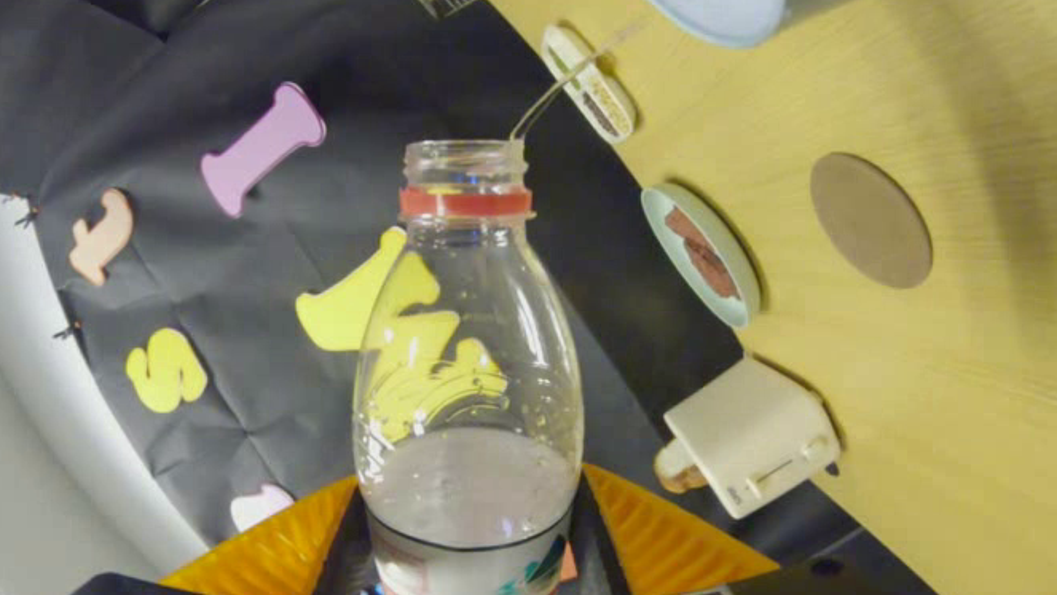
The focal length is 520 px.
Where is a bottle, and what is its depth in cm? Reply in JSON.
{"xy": [466, 369], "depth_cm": 10.5}
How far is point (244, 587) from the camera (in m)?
0.077
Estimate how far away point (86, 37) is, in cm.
84.9
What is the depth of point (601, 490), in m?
0.117
